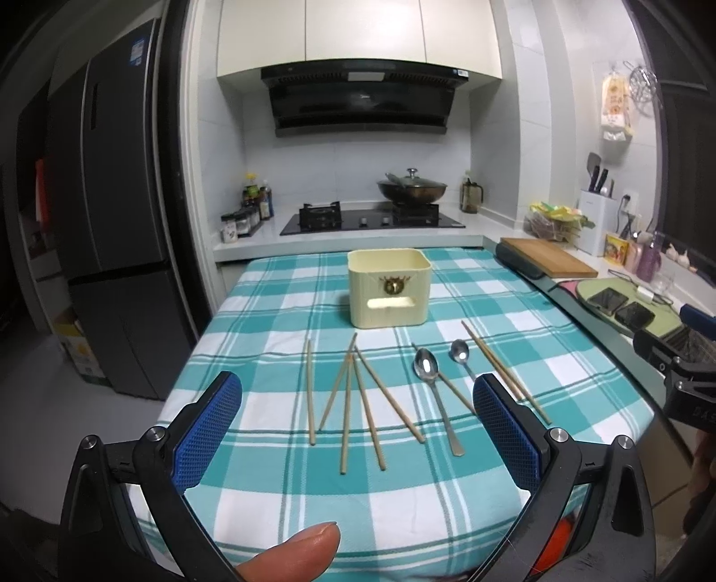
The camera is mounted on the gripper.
farther item, the loose chopsticks near <346, 413> vs the spot at <414, 465>	the loose chopsticks near <346, 413>
further back: the spot at <304, 171> or the spot at <294, 445>	the spot at <304, 171>
the spot at <159, 223> vs the spot at <510, 198> nearer camera	the spot at <159, 223>
far object the spot at <526, 431> vs the spot at <296, 166>	the spot at <296, 166>
spatial distance the spot at <510, 198> to the loose chopsticks near <346, 413>	117.3 cm
